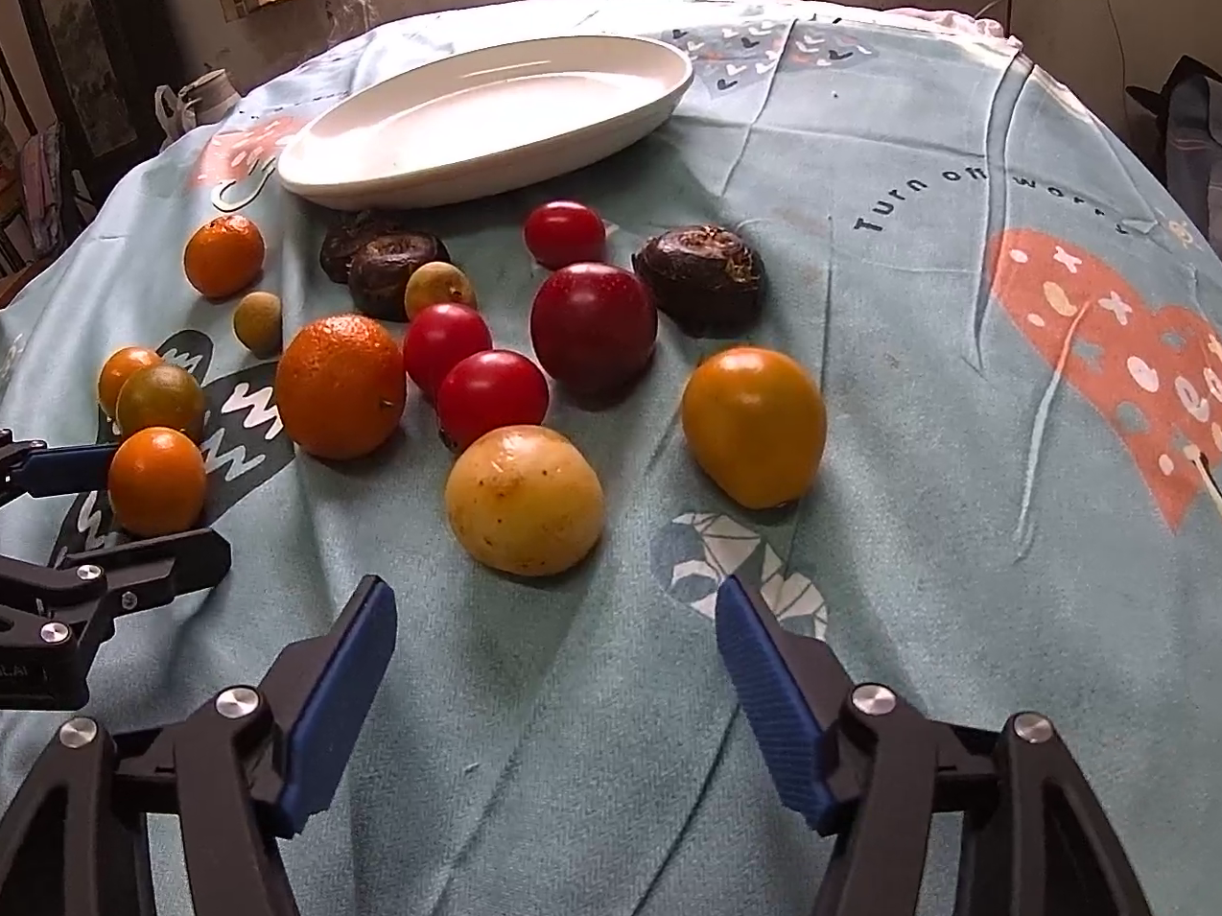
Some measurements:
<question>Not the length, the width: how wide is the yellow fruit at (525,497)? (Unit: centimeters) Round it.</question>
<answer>Somewhere near 4cm.</answer>
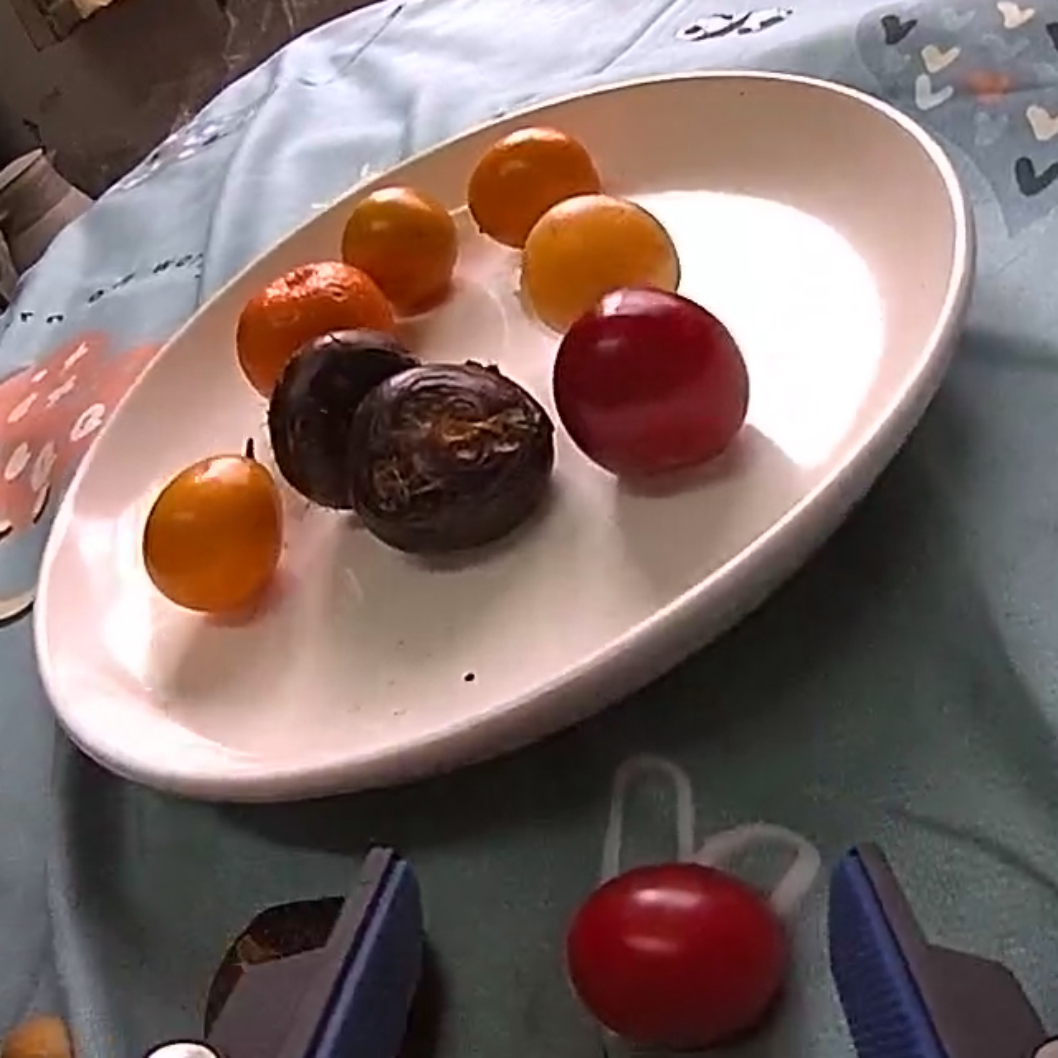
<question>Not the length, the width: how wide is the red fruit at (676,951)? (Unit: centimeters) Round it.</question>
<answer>Somewhere near 3cm.</answer>
